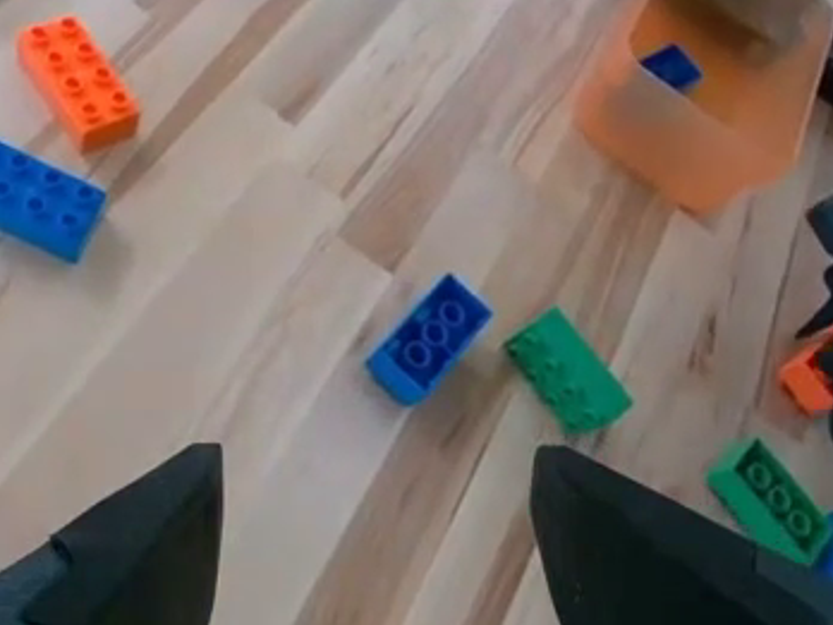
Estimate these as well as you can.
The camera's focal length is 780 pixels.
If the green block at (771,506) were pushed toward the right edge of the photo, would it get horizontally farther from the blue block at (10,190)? Yes.
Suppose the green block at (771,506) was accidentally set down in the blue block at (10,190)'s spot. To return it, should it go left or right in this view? Right.
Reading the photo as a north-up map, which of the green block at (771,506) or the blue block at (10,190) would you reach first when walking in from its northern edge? The blue block.
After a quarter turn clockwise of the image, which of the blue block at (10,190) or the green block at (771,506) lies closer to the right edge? The blue block.
